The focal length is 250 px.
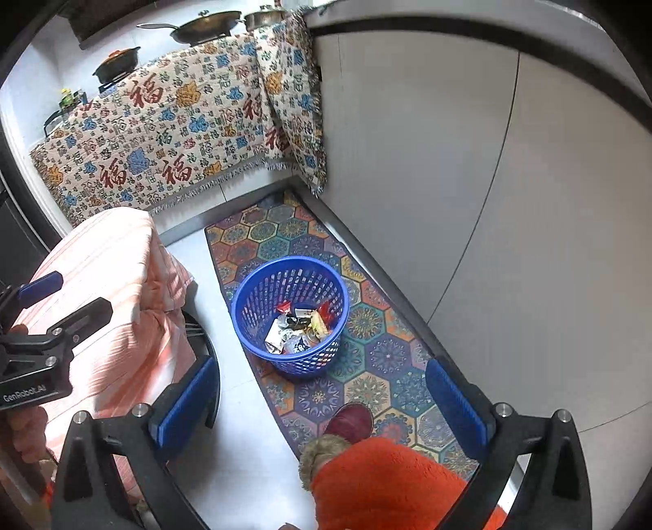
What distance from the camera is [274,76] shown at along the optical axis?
0.61 m

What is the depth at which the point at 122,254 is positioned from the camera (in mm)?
359

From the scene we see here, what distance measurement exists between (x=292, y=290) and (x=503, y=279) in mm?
505

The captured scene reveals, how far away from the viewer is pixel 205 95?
2.073 ft

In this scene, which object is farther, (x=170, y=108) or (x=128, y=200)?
(x=128, y=200)

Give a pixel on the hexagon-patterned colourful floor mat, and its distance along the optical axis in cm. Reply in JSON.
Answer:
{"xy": [367, 359], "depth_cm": 66.7}

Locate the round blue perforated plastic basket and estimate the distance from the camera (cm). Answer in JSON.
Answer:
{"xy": [290, 314], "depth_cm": 68.2}

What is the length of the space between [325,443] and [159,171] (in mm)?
1020

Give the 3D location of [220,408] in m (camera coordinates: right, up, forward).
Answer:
(-0.278, -0.351, 0.601)

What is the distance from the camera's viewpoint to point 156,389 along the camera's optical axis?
30.1cm

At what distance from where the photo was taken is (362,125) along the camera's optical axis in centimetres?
50.6

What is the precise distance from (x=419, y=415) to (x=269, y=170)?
107.6 cm

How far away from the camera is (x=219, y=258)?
0.95 metres

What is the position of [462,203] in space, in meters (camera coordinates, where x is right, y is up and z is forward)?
(0.247, 0.138, 0.375)

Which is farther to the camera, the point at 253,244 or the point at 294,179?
the point at 294,179

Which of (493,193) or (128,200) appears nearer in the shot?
(493,193)

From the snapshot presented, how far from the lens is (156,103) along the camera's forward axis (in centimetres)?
55.2

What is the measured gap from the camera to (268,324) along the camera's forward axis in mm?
664

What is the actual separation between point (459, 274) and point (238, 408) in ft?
2.08
